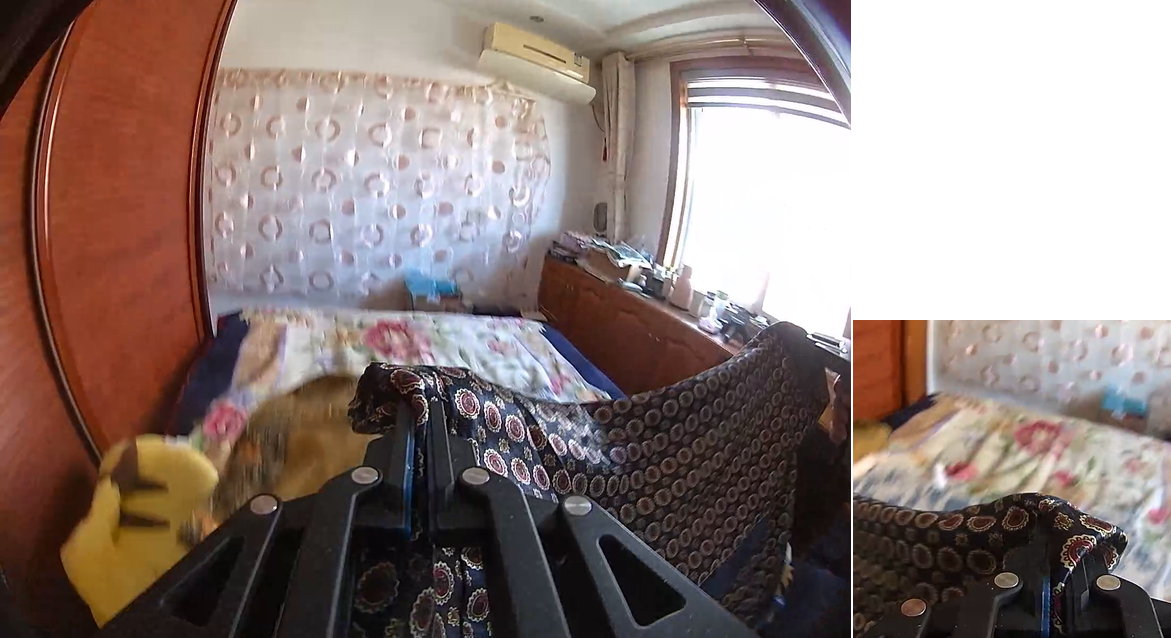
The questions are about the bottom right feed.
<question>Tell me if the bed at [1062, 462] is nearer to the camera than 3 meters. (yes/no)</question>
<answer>Yes.</answer>
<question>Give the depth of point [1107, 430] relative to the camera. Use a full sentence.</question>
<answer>Point [1107, 430] lies at roughly 1.39 meters from the camera.</answer>
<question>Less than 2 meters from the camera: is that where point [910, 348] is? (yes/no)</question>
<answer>Yes.</answer>
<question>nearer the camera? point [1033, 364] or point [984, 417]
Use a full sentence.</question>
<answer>In the comparison between point [1033, 364] and point [984, 417], the closer to the camera is point [984, 417].</answer>
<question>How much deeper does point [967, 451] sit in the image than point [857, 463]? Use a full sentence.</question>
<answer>With point [857, 463] set to zero depth, point [967, 451] sits at 0.63 meters.</answer>
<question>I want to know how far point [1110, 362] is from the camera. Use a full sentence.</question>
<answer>The image puts point [1110, 362] at a depth of 1.85 meters.</answer>
